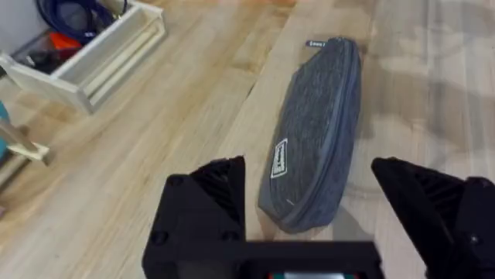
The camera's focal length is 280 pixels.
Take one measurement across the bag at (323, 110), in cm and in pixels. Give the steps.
Actual span: about 21.3 cm
Edges: (290, 232), (344, 38)
Span in pixels = sqrt((344 - 290)^2 + (232 - 38)^2) = 201 px
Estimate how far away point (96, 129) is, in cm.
33.5
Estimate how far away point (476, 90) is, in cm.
39.6
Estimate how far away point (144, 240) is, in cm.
26.5
